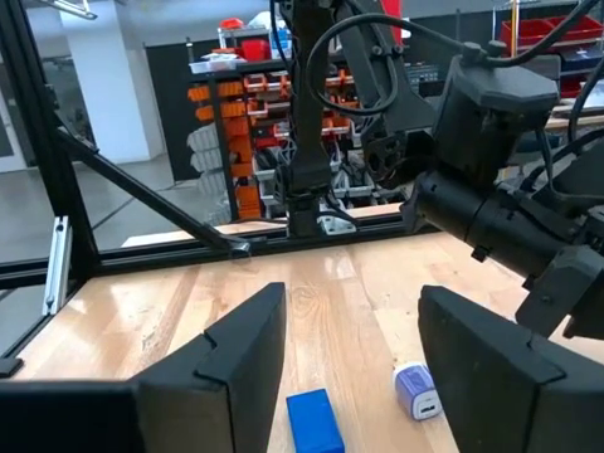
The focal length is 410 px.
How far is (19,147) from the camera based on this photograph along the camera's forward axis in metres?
4.95

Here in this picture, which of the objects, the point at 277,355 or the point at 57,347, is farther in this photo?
the point at 57,347

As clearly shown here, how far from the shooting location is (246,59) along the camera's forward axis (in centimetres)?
250.0

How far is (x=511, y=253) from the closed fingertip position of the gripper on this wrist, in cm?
21.5

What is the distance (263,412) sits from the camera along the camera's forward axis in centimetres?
7.9

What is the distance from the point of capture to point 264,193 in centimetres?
238.8

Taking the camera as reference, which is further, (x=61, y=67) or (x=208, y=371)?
(x=61, y=67)

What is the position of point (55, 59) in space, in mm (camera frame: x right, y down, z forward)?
(-2862, -1941, 4769)

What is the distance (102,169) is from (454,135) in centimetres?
52.8

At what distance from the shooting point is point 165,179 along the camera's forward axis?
4692 millimetres

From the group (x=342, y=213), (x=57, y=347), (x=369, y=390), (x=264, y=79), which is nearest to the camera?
(x=369, y=390)

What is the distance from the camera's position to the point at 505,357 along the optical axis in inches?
2.52

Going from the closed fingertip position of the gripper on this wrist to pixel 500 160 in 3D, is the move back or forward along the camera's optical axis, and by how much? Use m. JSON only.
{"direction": "forward", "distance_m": 0.164}

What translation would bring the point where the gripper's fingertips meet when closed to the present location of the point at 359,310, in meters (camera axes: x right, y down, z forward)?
(0.055, 0.081, 0.376)

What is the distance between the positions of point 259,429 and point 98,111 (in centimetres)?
561.6

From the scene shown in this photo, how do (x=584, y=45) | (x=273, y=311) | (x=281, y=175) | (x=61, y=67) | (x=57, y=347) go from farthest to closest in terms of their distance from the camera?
(x=61, y=67)
(x=584, y=45)
(x=281, y=175)
(x=57, y=347)
(x=273, y=311)

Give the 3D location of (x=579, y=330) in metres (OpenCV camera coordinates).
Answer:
(0.175, 0.065, 0.249)

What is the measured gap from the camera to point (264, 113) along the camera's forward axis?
237.6cm

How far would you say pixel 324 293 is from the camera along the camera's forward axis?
53.1 centimetres

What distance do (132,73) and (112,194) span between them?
160.5cm

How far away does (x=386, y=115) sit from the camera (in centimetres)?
35.2

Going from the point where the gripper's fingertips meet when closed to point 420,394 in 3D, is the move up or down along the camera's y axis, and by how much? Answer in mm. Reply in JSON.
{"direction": "down", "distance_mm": 111}

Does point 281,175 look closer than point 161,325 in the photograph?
No

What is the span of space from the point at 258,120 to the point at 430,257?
2.00m

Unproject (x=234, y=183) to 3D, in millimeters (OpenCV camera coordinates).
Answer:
(-438, -283, 2675)

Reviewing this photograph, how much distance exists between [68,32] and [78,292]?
5.20 metres

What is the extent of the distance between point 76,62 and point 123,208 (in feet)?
7.01
